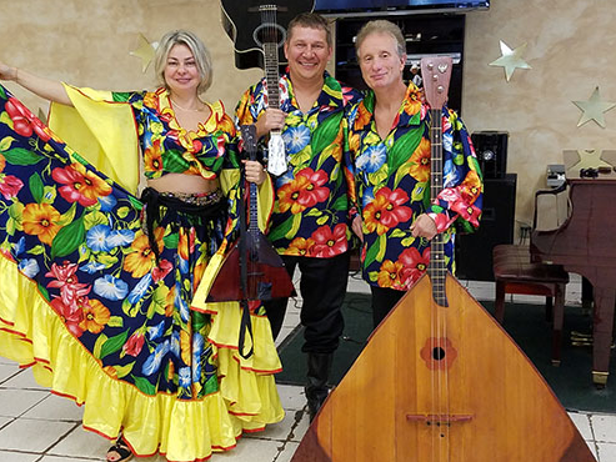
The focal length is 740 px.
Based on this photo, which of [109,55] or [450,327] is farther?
[109,55]

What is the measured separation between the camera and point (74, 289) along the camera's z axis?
8.34ft

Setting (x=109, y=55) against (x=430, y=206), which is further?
(x=109, y=55)

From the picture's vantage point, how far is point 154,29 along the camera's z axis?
5.75 metres

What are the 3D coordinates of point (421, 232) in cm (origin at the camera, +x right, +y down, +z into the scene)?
(35, 1, 230)

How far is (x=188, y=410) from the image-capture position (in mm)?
2533

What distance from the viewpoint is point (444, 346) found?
7.58 ft

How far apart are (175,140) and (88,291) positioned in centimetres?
61

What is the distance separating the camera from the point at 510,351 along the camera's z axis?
7.53 feet

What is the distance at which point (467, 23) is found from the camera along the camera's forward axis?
204 inches

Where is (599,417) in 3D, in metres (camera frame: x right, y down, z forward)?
(1.14, 0.73, 2.92)

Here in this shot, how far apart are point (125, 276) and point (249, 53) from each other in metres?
0.95

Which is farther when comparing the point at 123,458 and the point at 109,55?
the point at 109,55

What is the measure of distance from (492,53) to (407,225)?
3.13 meters

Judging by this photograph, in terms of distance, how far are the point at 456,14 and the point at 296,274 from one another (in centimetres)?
211

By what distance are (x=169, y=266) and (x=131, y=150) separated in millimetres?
432

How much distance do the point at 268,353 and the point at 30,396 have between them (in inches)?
48.6

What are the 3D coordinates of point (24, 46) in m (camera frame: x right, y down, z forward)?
(-2.32, -1.51, 6.01)

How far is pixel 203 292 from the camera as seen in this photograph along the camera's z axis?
8.19ft

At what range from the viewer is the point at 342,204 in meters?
2.62

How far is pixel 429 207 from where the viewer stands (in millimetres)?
2427
